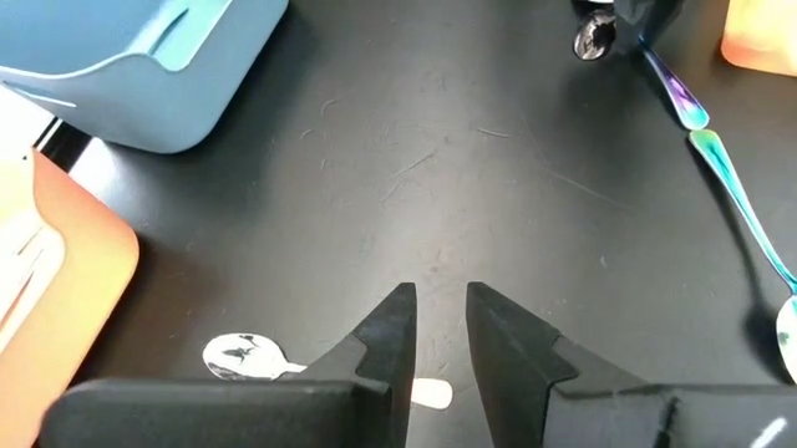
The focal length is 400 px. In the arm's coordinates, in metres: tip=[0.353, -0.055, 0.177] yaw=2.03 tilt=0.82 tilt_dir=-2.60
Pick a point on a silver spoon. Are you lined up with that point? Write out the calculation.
Silver spoon: at (242, 355)
Where the gripper would land if it went straight down: (444, 378)
Offset right in the picture: about -0.139 m
Offset up in the picture: about 0.015 m
Picture right, in the arm's axes = (cos(yaw), sin(yaw)) = (cos(2.03), sin(2.03)) = (-0.443, 0.896)
Picture up, in the arm's axes = (-sin(yaw), cos(yaw)) = (-0.896, -0.443)
Move = offset right * picture right + offset up * picture up = -0.139 * (-0.443, 0.896) + 0.015 * (-0.896, -0.443) = (0.048, -0.131) m
Target = tip + move = (0.353, -0.055) + (0.048, -0.131) = (0.401, -0.186) m
Length of the move = sqrt(0.048^2 + (-0.131)^2) = 0.140 m
Lined up (within 0.02 m)? 0.140 >= 0.02, so no
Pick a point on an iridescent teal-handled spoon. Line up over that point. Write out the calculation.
Iridescent teal-handled spoon: at (704, 138)
Where the gripper would land if it went straight down: (444, 378)
Offset right in the picture: about 0.215 m
Offset up in the picture: about 0.175 m
Picture right, in the arm's axes = (cos(yaw), sin(yaw)) = (cos(2.03), sin(2.03)) = (-0.443, 0.896)
Picture up, in the arm's axes = (-sin(yaw), cos(yaw)) = (-0.896, -0.443)
Move = offset right * picture right + offset up * picture up = 0.215 * (-0.443, 0.896) + 0.175 * (-0.896, -0.443) = (-0.252, 0.115) m
Target = tip + move = (0.353, -0.055) + (-0.252, 0.115) = (0.101, 0.060) m
Length of the move = sqrt((-0.252)^2 + 0.115^2) = 0.277 m
Lined up to begin with (within 0.02 m)? 0.277 >= 0.02, so no
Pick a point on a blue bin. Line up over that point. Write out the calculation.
Blue bin: at (131, 66)
Where the gripper would land if it went straight down: (444, 378)
Offset right in the picture: about -0.208 m
Offset up in the picture: about 0.195 m
Picture right, in the arm's axes = (cos(yaw), sin(yaw)) = (cos(2.03), sin(2.03)) = (-0.443, 0.896)
Picture up, in the arm's axes = (-sin(yaw), cos(yaw)) = (-0.896, -0.443)
Move = offset right * picture right + offset up * picture up = -0.208 * (-0.443, 0.896) + 0.195 * (-0.896, -0.443) = (-0.083, -0.273) m
Target = tip + move = (0.353, -0.055) + (-0.083, -0.273) = (0.270, -0.328) m
Length of the move = sqrt((-0.083)^2 + (-0.273)^2) = 0.285 m
Lined up to begin with (within 0.02 m)? 0.285 >= 0.02, so no
